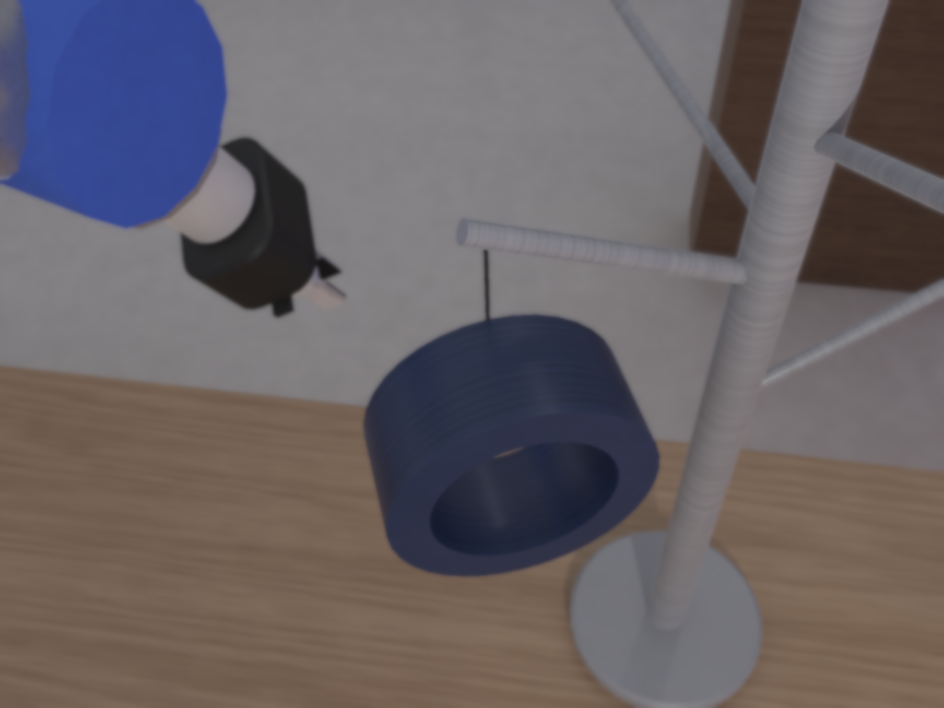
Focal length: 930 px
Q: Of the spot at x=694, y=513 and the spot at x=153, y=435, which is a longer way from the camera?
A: The spot at x=153, y=435
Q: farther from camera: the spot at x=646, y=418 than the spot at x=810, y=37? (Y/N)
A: Y
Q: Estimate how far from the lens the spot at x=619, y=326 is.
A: 1999 millimeters
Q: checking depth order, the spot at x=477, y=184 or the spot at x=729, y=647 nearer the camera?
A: The spot at x=729, y=647
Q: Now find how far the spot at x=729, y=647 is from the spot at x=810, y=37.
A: 421 millimeters
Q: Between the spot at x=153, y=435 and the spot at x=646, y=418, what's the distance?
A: 1263 millimeters
